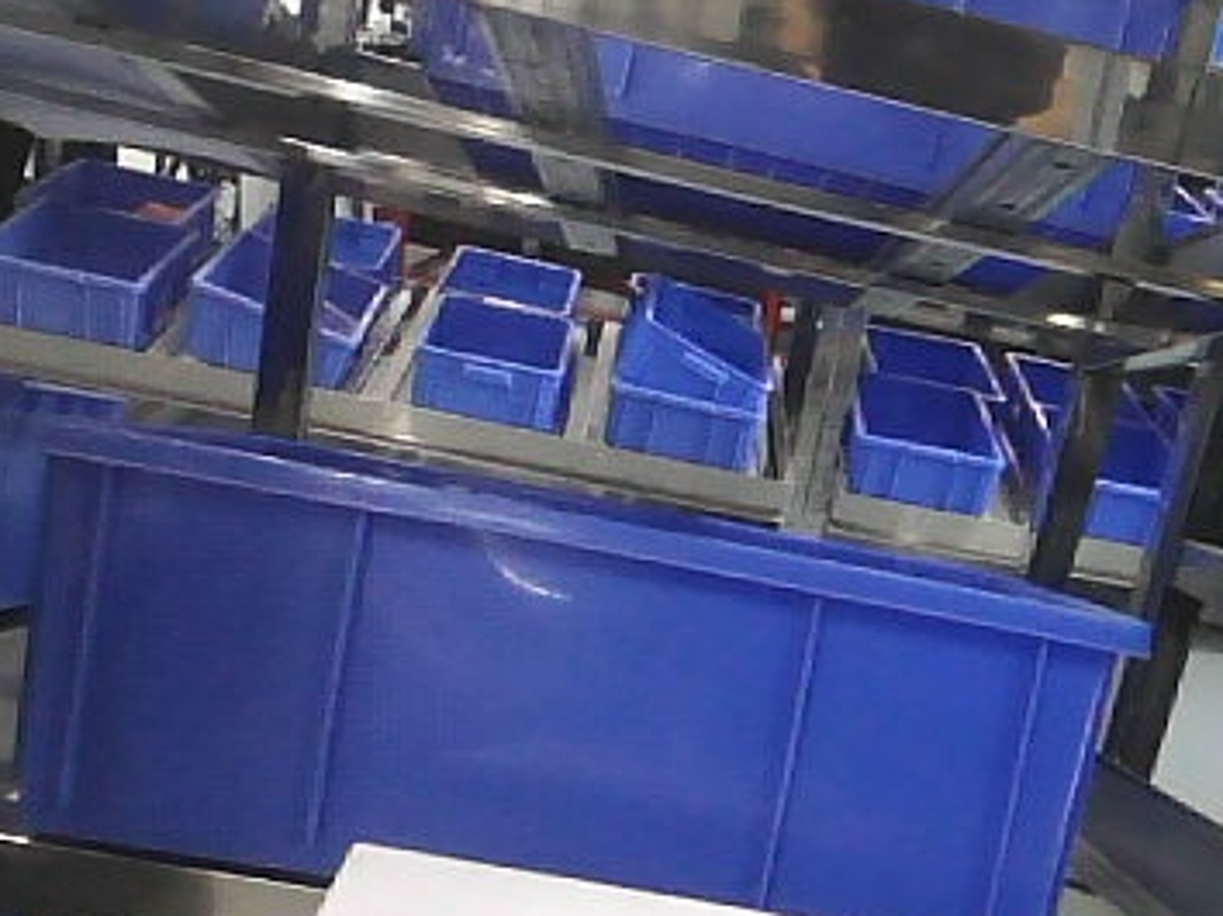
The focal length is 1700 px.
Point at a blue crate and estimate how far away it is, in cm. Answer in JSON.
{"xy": [288, 637], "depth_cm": 70.1}
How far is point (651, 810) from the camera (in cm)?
73.1
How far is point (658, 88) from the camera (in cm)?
104.4
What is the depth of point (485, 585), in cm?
70.5
